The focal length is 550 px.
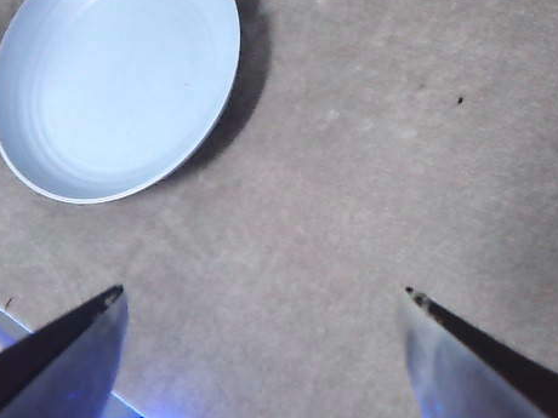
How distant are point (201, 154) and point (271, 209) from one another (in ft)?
0.210

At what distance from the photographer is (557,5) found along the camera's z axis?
0.310 m

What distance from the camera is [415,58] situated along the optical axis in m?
0.330

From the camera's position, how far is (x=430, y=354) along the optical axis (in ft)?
0.377

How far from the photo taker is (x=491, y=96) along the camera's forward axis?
12.26 inches

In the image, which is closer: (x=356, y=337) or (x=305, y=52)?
(x=356, y=337)

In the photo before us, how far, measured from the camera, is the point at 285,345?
319mm

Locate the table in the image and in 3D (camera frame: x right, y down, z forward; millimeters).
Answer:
[408, 172], at (75, -21, 318)

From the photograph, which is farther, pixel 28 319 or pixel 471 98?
pixel 28 319

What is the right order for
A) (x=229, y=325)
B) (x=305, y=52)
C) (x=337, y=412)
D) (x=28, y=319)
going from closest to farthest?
(x=337, y=412) → (x=229, y=325) → (x=305, y=52) → (x=28, y=319)

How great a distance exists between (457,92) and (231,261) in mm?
169

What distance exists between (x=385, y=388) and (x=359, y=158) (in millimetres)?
131

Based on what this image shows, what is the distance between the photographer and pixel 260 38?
368 mm

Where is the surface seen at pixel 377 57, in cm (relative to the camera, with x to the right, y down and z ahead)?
(6.1, -9.4, 33.8)

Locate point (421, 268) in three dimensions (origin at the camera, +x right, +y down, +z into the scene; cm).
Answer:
(7.9, 3.3, 30.5)

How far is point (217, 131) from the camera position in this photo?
364mm

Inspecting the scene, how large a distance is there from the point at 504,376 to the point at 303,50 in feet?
0.971

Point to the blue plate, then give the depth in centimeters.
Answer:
[117,63], 39.9 centimeters

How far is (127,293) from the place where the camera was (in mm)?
359
